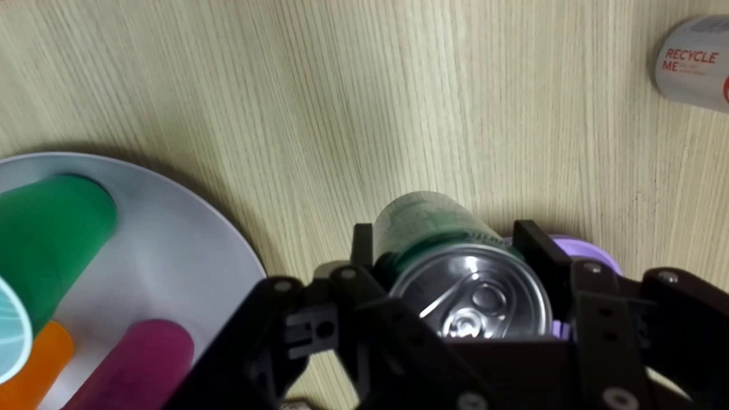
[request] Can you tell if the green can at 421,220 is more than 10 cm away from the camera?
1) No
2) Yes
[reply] 2
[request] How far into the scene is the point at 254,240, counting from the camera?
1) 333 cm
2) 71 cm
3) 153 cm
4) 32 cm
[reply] 4
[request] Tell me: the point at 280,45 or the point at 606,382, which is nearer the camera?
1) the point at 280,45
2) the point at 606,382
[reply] 2
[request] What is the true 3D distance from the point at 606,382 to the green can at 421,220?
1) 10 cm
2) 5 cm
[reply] 1
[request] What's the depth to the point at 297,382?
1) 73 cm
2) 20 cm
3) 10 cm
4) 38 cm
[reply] 4
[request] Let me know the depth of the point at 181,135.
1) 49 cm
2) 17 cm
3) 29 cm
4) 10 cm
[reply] 3
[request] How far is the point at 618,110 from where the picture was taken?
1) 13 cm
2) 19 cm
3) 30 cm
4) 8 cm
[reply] 3
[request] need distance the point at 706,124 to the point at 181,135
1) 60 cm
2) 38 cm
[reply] 2
